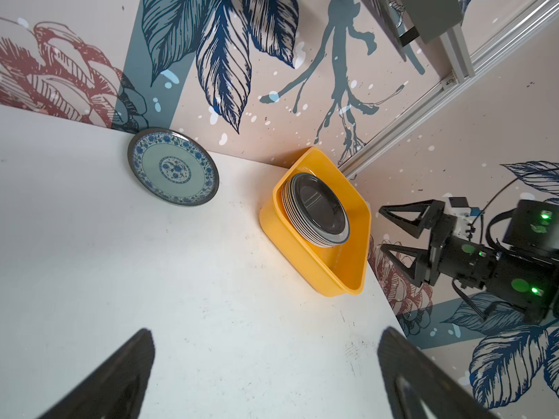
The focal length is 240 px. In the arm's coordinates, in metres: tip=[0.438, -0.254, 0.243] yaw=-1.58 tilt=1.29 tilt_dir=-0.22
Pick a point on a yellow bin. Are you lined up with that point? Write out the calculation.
Yellow bin: at (316, 269)
Where the gripper would land if lowered straight down: (122, 401)
Error right in the image ≈ 0.243 m
Error up in the image ≈ 0.184 m
Image right, in the arm's axes = (cos(yaw), sin(yaw)) = (cos(-1.58), sin(-1.58)) = (-0.009, -1.000)
Image up, in the arm's axes = (-sin(yaw), cos(yaw)) = (1.000, -0.009)
Move = error right × image right + error up × image up = 0.243 × (-0.009, -1.000) + 0.184 × (1.000, -0.009) = (0.182, -0.245) m
Target = tip + move = (0.438, -0.254) + (0.182, -0.245) = (0.620, -0.499) m
Length of the move = √(0.182² + (-0.245)²) = 0.305 m
Lined up (within 0.02 m)? 0.305 ≥ 0.02, so no
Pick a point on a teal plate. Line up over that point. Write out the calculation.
Teal plate: at (173, 167)
Where the gripper would land if lowered straight down: (122, 401)
Error right in the image ≈ -0.034 m, ignoring height (the point only appears right of the landing spot because of the viewpoint)
Error up in the image ≈ 0.295 m
Image right, in the arm's axes = (cos(yaw), sin(yaw)) = (cos(-1.58), sin(-1.58)) = (-0.009, -1.000)
Image up, in the arm's axes = (-sin(yaw), cos(yaw)) = (1.000, -0.009)
Move = error right × image right + error up × image up = -0.034 × (-0.009, -1.000) + 0.295 × (1.000, -0.009) = (0.295, 0.031) m
Target = tip + move = (0.438, -0.254) + (0.295, 0.031) = (0.733, -0.223) m
Length of the move = √(0.295² + 0.031²) = 0.297 m
Lined up before moving (within 0.02 m)? 0.297 ≥ 0.02, so no
